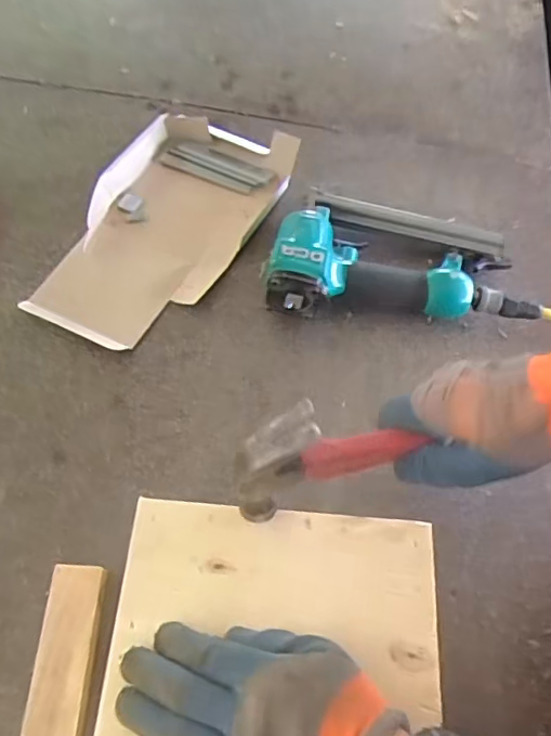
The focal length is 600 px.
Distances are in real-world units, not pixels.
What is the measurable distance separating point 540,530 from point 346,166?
439 mm

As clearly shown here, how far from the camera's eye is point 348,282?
57.7 cm

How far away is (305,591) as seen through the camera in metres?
0.446

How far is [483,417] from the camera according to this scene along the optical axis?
391 millimetres

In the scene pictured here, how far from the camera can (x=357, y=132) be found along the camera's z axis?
0.732m

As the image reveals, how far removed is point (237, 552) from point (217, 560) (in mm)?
17

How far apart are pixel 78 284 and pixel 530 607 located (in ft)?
1.596

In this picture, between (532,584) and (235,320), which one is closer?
(532,584)

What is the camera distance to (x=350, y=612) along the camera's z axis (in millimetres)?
440

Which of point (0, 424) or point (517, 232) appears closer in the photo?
point (0, 424)

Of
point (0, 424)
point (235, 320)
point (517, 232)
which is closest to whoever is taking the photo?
point (0, 424)

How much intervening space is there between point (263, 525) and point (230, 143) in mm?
438

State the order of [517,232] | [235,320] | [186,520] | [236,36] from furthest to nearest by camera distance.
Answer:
[236,36] > [517,232] > [235,320] > [186,520]

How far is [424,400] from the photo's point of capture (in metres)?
0.409

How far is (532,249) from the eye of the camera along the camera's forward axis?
2.125ft

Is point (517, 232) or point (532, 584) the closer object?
point (532, 584)

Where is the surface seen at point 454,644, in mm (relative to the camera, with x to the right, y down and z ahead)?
(133, 205, 447)

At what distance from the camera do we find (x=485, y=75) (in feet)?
2.642

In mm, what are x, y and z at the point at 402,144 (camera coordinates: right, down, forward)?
(152, -268, 725)

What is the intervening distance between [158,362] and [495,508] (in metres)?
0.324

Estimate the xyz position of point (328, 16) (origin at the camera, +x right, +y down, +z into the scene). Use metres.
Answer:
(0.073, -0.484, 0.833)

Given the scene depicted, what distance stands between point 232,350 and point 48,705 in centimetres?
31.4

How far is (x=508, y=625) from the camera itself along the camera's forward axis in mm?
462
